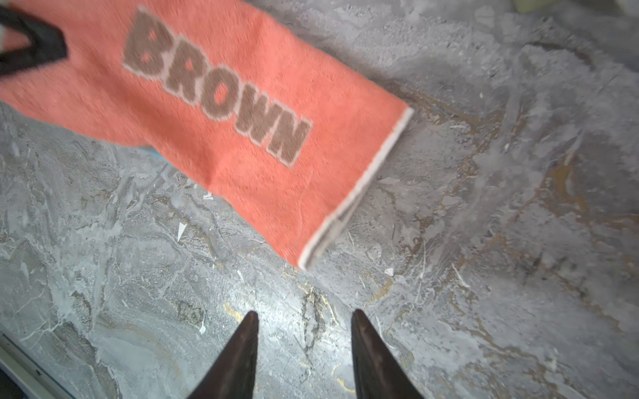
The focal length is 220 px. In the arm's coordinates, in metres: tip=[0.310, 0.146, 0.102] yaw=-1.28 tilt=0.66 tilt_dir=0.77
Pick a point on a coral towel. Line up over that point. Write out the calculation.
Coral towel: at (191, 78)
Going straight down, the gripper lands at: (340, 275)
Error right in the picture ≈ -0.103 m
Error up in the picture ≈ 0.145 m
Picture right, in the arm's axes = (cos(yaw), sin(yaw)) = (cos(-1.28), sin(-1.28)) = (0.287, -0.958)
Picture up, in the arm's axes = (-sin(yaw), cos(yaw)) = (0.958, 0.287)
Move = error right × picture right + error up × picture up = -0.103 × (0.287, -0.958) + 0.145 × (0.958, 0.287) = (0.109, 0.140) m
Goal = tip + move = (0.310, 0.146) + (0.109, 0.140) = (0.419, 0.286) m
Length of the move = √(0.109² + 0.140²) = 0.177 m
Already lined up (within 0.02 m)? 0.177 ≥ 0.02, so no
